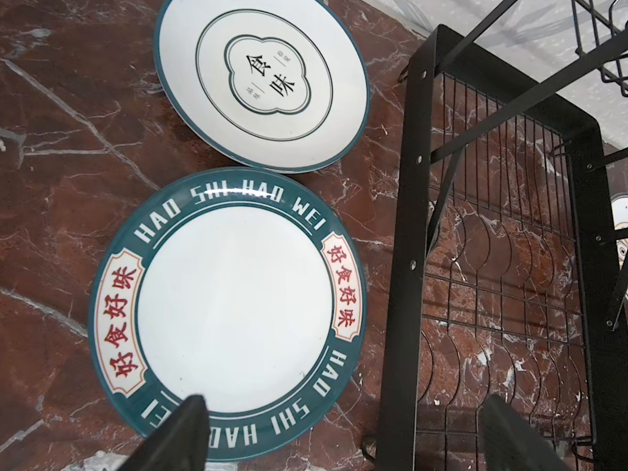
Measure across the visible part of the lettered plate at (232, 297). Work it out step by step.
Actual size ~ 19.9 cm
Edge pixels: (101, 262), (358, 362)
Size in the image = sqrt((358 - 101)**2 + (362 - 262)**2) = 276 px
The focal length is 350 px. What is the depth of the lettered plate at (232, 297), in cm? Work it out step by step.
Depth = focal length * actual size / size in the image = 350 * 19.9 / 276 = 25.2 cm
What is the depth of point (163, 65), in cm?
27.9
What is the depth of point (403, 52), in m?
0.44
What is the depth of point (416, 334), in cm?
26.0
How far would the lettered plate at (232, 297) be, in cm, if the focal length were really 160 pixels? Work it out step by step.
Depth = focal length * actual size / size in the image = 160 * 19.9 / 276 = 11.5 cm
